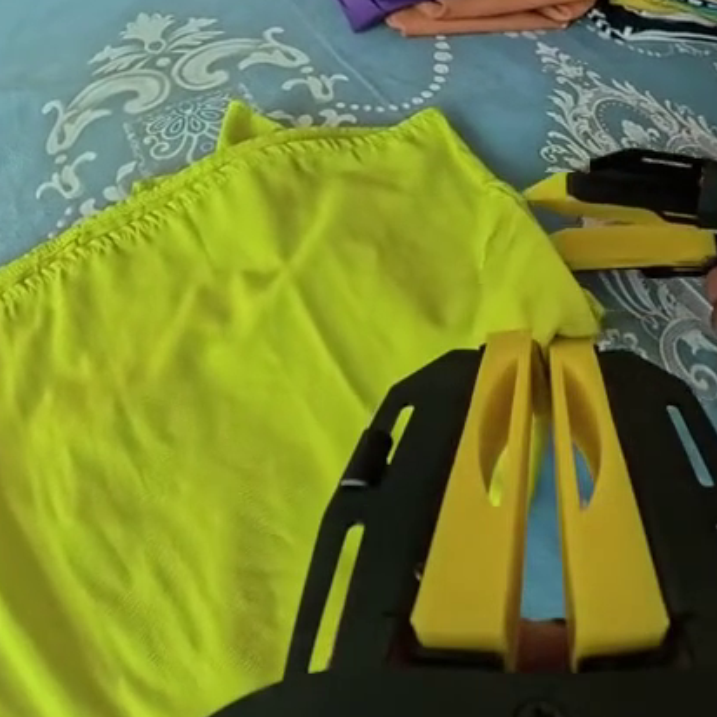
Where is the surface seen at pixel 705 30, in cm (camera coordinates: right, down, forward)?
(54.2, -58.5, 57.6)

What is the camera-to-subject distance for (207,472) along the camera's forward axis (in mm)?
298

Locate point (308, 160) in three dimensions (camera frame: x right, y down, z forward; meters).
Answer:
(-0.045, -0.150, 0.371)

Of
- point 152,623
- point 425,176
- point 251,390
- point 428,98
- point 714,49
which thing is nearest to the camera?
point 152,623

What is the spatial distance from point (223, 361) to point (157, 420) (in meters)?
0.057

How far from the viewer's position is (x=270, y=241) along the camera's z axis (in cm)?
35.1

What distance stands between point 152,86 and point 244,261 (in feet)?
0.829

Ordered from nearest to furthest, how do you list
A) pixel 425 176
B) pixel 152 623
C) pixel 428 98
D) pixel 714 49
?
pixel 152 623, pixel 425 176, pixel 428 98, pixel 714 49

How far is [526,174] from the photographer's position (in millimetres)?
415

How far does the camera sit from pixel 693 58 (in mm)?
559

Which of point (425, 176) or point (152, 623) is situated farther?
point (425, 176)

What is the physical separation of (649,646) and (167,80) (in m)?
0.553

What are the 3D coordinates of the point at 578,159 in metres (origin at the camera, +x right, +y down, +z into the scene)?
(0.209, -0.204, 0.431)

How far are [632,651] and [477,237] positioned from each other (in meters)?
0.336

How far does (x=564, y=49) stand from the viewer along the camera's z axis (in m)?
0.514

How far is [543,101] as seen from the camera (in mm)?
462

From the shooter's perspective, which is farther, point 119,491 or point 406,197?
point 406,197

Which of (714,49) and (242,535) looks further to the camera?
(714,49)

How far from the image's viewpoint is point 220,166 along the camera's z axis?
1.173 ft

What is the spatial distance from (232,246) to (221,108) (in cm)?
17.4

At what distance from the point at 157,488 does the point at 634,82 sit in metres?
0.672

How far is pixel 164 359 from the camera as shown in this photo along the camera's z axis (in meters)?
0.324

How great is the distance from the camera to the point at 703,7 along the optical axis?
1.769ft
